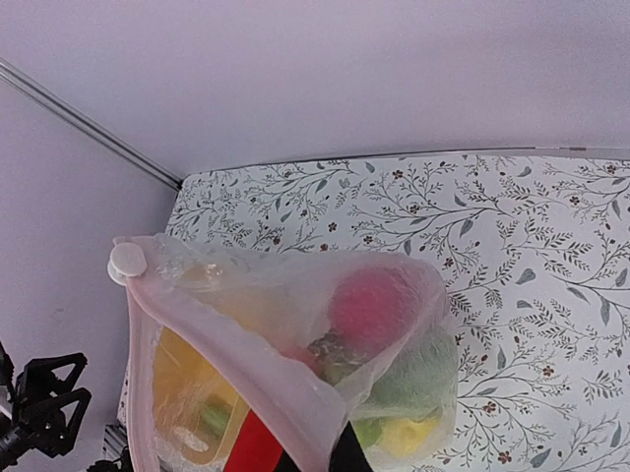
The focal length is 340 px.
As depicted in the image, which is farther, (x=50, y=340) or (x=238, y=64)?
(x=50, y=340)

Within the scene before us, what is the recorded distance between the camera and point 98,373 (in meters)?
0.700

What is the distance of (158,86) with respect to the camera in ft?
1.742

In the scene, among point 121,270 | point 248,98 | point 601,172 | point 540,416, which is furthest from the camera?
point 248,98

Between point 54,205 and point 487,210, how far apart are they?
0.885 metres

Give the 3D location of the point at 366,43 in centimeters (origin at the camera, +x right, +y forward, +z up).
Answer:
(6.4, 38.0, 24.4)

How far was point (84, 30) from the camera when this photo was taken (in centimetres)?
39.6

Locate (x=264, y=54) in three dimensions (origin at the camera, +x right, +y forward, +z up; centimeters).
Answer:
(-7.5, 43.0, 25.7)

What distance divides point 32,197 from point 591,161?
1.086 metres

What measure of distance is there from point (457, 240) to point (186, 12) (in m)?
0.508

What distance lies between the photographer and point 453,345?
411 mm

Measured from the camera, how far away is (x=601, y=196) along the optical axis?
0.372 meters

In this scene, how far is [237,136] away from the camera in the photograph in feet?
2.149

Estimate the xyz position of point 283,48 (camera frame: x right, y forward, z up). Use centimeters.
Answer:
(-4.5, 41.4, 25.6)

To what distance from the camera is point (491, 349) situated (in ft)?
1.274

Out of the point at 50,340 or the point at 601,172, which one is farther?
the point at 50,340

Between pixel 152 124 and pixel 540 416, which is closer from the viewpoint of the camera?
pixel 540 416

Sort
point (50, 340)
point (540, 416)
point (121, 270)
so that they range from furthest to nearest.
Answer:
1. point (50, 340)
2. point (540, 416)
3. point (121, 270)

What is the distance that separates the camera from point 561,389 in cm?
31.9

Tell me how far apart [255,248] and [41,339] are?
0.573m

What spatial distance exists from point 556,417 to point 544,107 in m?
0.424

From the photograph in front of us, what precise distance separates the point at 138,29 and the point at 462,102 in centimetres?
50.2

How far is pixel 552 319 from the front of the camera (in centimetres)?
36.0
